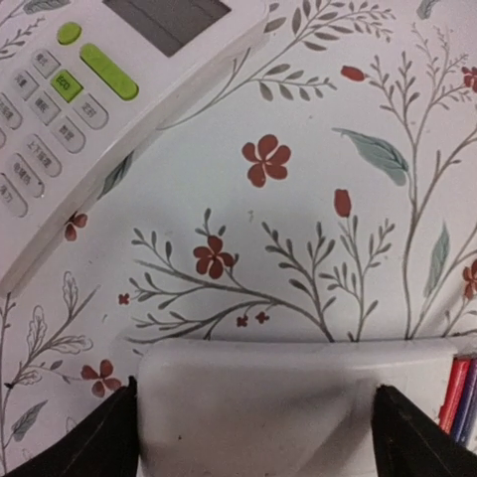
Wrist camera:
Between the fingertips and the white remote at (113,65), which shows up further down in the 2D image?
the fingertips
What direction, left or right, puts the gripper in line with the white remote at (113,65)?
left
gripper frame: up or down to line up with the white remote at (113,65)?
up
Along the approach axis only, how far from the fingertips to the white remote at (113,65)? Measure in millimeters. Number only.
38
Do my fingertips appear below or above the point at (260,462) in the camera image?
above
